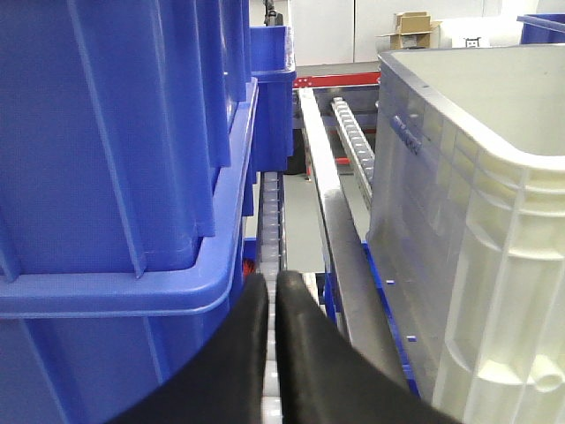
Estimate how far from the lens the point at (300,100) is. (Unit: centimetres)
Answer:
Estimated at 110 cm.
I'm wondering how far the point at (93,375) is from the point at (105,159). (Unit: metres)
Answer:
Somewhere around 0.13 m.
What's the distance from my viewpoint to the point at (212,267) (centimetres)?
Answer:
It's about 23 cm away.
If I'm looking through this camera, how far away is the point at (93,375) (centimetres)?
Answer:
Close to 25 cm.
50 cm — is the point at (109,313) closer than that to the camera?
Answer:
yes
